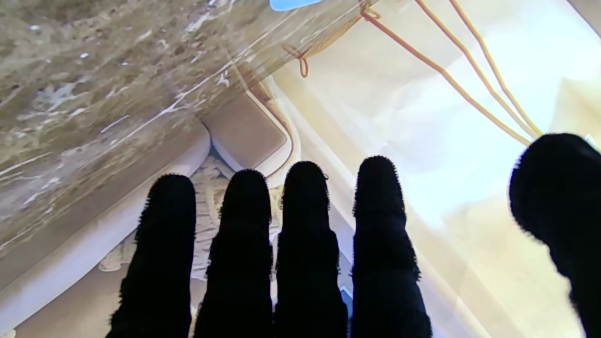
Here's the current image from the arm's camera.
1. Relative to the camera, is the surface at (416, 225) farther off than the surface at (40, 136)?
yes
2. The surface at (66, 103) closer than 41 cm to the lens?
yes
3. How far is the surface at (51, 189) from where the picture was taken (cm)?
33.0 cm
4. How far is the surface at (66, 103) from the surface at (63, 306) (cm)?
40.3 cm
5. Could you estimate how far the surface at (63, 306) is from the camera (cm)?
47.0 cm
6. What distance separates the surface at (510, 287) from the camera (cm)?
53.7 cm
